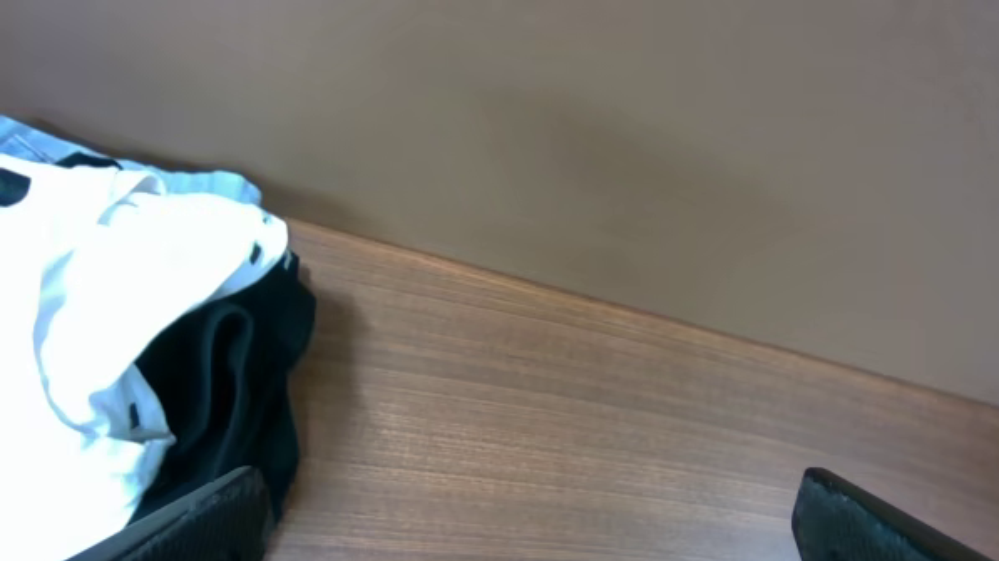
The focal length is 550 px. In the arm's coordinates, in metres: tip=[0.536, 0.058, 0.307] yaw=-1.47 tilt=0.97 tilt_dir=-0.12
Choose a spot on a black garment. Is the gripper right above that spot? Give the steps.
Black garment: at (235, 394)
Spot straight below the gripper: (389, 558)
Error right in the image ≈ -0.093 m
Error up in the image ≈ 0.070 m
Image right, in the arm's axes = (cos(yaw), sin(yaw)) = (cos(-1.47), sin(-1.47)) = (0.101, -0.995)
Image up, in the arm's axes = (-sin(yaw), cos(yaw)) = (0.995, 0.101)
Move = error right × image right + error up × image up = -0.093 × (0.101, -0.995) + 0.070 × (0.995, 0.101) = (0.060, 0.100) m
Target = tip + move = (0.536, 0.058) + (0.060, 0.100) = (0.596, 0.158) m
Distance to move = √(0.060² + 0.100²) = 0.117 m
Lined up (within 0.02 m)? 0.117 ≥ 0.02, so no
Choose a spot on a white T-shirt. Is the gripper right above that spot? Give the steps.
White T-shirt: at (84, 319)
Spot straight below the gripper: (389, 558)
Error right in the image ≈ -0.151 m
Error up in the image ≈ 0.085 m
Image right, in the arm's axes = (cos(yaw), sin(yaw)) = (cos(-1.47), sin(-1.47)) = (0.101, -0.995)
Image up, in the arm's axes = (-sin(yaw), cos(yaw)) = (0.995, 0.101)
Move = error right × image right + error up × image up = -0.151 × (0.101, -0.995) + 0.085 × (0.995, 0.101) = (0.069, 0.159) m
Target = tip + move = (0.536, 0.058) + (0.069, 0.159) = (0.605, 0.217) m
Distance to move = √(0.069² + 0.159²) = 0.173 m
Lined up (within 0.02 m)? 0.173 ≥ 0.02, so no
